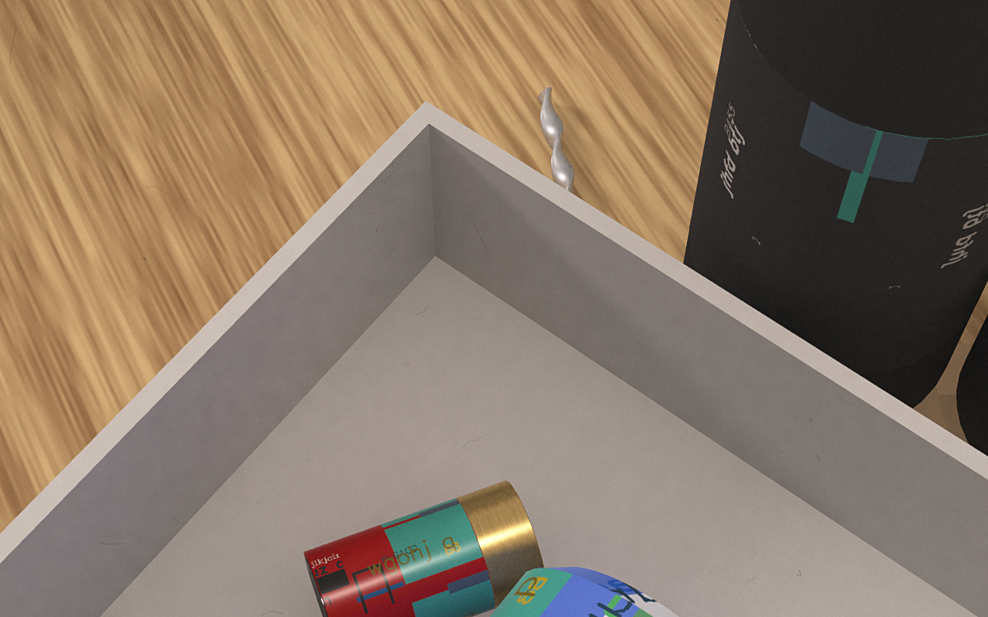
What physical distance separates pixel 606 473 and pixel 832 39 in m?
0.182

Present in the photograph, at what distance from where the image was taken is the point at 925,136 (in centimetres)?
40.6

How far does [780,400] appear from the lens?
492mm

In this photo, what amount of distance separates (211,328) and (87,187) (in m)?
0.135

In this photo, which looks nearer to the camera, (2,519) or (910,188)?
(910,188)

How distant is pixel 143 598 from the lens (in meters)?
0.512

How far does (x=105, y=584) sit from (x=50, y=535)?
4.9cm

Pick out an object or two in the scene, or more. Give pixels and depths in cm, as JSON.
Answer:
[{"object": "battery", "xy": [429, 560], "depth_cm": 48.3}]

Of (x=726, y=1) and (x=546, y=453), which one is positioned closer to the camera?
(x=546, y=453)

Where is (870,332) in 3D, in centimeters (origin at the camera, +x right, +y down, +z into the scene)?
(10.3, 0.7, 48.5)

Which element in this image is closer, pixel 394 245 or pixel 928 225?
pixel 928 225

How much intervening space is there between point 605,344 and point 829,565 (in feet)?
0.305

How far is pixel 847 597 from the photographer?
51.2 cm

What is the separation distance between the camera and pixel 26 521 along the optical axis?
17.55 inches

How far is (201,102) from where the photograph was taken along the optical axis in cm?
60.5

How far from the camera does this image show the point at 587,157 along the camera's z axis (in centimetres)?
59.3

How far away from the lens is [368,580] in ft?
1.575

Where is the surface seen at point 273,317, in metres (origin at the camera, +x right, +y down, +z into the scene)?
(-0.061, 0.002, 0.494)
